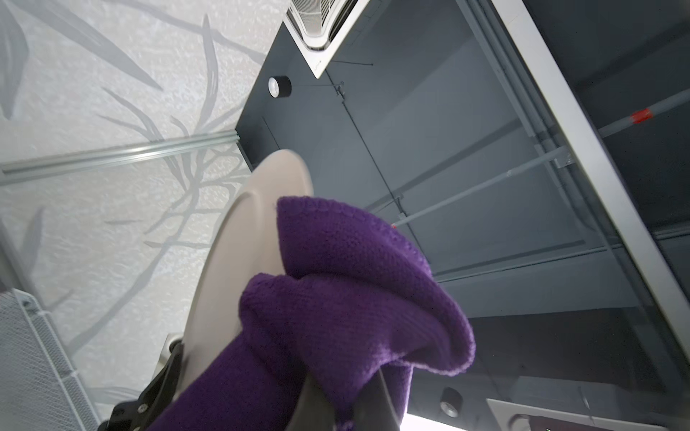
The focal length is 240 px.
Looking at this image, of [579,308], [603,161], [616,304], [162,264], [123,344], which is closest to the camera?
[123,344]

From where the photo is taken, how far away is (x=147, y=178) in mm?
672

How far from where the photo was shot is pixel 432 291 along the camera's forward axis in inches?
3.03

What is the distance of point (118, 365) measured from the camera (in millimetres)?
529

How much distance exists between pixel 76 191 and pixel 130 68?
1.069 feet

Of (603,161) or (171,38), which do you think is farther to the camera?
(603,161)

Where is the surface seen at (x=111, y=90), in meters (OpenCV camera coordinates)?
(-0.470, -0.235, 0.489)

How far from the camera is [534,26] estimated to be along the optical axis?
104.5cm

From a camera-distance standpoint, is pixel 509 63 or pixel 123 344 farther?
pixel 509 63

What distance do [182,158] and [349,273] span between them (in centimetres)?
84.9

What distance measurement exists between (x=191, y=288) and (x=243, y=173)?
0.38m

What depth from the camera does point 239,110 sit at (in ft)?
2.50

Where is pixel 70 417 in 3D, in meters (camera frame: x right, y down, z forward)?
(-0.514, 0.358, 0.453)

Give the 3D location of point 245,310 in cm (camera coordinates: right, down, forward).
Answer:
(-3.4, 3.1, 8.3)

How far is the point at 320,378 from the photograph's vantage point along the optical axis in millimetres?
65

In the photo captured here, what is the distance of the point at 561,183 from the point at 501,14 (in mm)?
1003

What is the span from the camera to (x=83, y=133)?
53.9 centimetres

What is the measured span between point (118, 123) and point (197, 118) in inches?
7.07

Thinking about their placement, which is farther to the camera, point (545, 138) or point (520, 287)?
point (520, 287)

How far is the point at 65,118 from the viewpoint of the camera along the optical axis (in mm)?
488

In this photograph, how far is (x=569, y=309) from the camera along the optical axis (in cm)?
167.3

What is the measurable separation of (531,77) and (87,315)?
175.8 cm

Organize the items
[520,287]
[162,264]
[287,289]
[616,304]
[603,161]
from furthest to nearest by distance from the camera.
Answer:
[520,287], [616,304], [603,161], [162,264], [287,289]
